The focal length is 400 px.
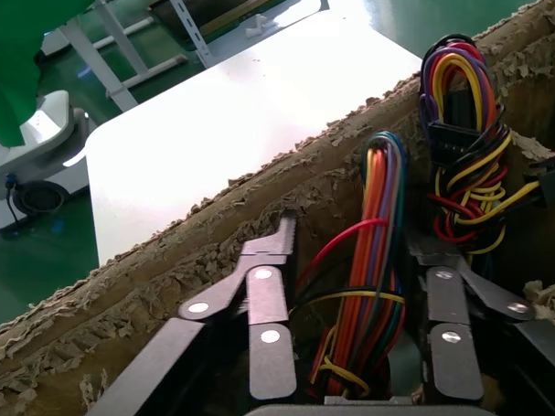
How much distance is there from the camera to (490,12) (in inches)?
68.13

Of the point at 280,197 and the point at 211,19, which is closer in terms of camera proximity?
the point at 280,197

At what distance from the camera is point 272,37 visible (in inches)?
33.30

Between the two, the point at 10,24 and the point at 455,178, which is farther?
the point at 10,24

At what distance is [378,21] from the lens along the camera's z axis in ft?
6.616

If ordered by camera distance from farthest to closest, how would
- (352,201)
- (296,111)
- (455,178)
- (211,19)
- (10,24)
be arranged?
(211,19)
(10,24)
(296,111)
(352,201)
(455,178)

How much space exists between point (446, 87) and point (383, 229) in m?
0.065

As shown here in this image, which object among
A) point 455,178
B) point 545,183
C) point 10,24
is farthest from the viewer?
point 10,24

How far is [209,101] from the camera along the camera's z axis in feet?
2.549

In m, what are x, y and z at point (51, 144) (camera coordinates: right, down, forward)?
(-0.880, -0.247, 1.668)

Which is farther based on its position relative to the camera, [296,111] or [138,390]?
[296,111]

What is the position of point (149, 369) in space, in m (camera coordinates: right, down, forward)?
(-0.026, 0.033, 0.083)

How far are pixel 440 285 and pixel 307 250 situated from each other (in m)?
0.078

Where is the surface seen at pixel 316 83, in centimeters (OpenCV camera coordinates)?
(6.9, -21.5, 68.9)

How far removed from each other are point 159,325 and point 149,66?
8.503ft

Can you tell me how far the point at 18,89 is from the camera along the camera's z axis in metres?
1.316

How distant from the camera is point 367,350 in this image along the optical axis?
5.13 inches

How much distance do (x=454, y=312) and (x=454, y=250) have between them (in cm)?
3.3

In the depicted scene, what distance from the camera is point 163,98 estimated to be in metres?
0.845

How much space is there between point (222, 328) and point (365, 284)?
0.051 meters

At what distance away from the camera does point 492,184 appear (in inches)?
5.75

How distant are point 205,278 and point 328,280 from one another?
0.051m

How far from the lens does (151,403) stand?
7.7 centimetres
